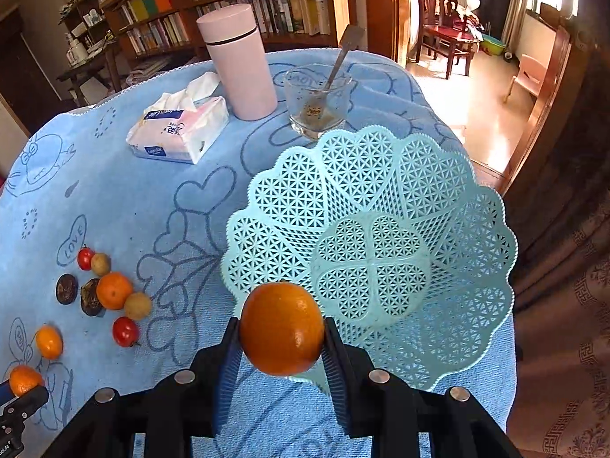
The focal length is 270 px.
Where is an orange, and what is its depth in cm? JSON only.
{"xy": [281, 317], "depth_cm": 10.4}
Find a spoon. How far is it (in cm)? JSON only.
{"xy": [318, 99], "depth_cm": 23.9}
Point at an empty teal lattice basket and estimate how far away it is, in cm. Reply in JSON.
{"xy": [371, 215], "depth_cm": 23.0}
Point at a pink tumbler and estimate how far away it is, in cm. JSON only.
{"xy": [237, 60], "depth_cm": 24.7}
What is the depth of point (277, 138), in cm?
29.8
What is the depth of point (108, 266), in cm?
26.3
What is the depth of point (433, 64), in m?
1.705
